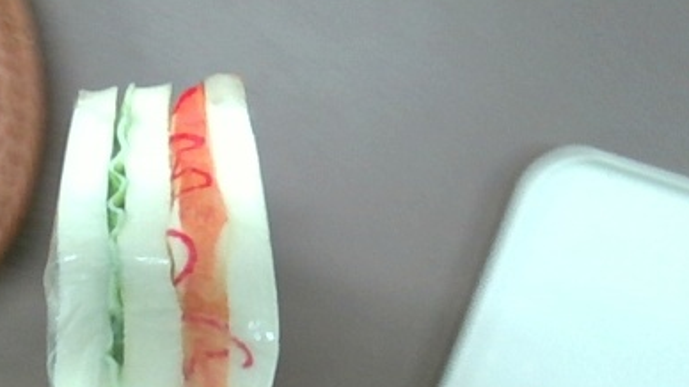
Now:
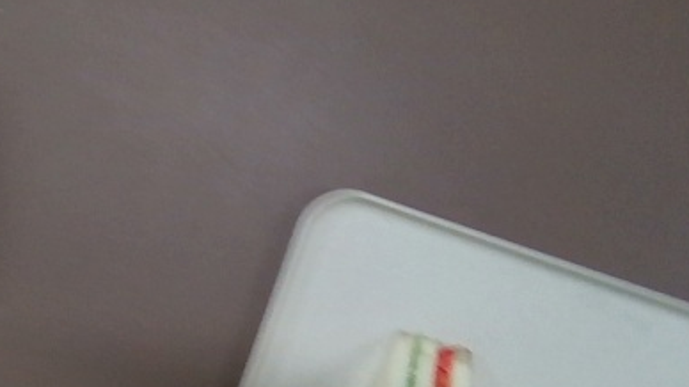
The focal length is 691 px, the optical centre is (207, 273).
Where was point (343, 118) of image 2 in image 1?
[572, 61]
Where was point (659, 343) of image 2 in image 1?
out of view
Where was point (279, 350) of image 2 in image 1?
[490, 330]
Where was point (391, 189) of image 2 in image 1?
[624, 143]
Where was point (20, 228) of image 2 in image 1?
hidden
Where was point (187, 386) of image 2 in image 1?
[383, 373]
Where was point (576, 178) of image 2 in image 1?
out of view
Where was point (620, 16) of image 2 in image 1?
out of view
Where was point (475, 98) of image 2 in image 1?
out of view
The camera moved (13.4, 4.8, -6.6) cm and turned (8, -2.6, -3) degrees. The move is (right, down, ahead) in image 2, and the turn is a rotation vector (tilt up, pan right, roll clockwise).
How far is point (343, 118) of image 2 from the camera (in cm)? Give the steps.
In image 1: (572, 61)
Lens distortion: small
With the camera's turn undone = (572, 61) rotated by (-8, 2.6, 3) degrees = (609, 179)
Disparity in x = 609 − 343 = 266 px
Pixels from centre = 609 − 207 = 402 px
Depth = (focal length × move right − pixels from centre × move ahead) ÷ disparity = (691 × 13.4 − 402 × (-6.6)) ÷ 266 = (9259.4 − (-2653.2)) ÷ 266 = 11912.6 ÷ 266 = 44.8 cm
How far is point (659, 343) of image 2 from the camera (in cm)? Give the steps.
In image 1: out of view, so can't triangulate
Depth ≈ 43.1 cm
